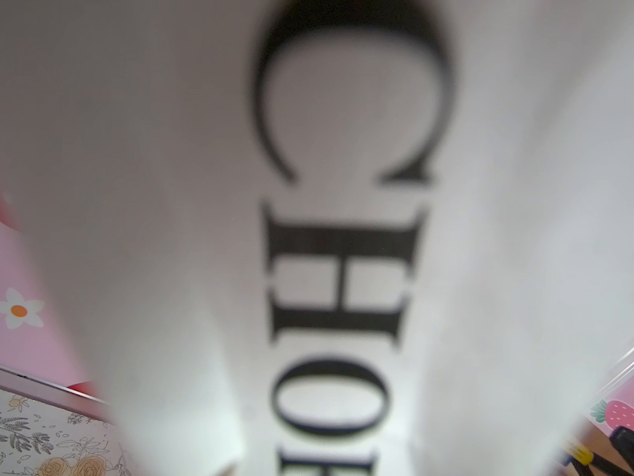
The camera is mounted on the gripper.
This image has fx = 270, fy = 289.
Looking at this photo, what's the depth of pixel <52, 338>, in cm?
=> 40 centimetres
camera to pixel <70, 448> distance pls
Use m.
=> 0.36 metres
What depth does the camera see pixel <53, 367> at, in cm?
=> 41 centimetres
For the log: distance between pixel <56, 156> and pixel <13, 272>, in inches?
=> 20 inches
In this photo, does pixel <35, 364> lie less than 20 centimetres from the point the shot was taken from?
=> No
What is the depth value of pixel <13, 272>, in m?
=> 0.36 metres
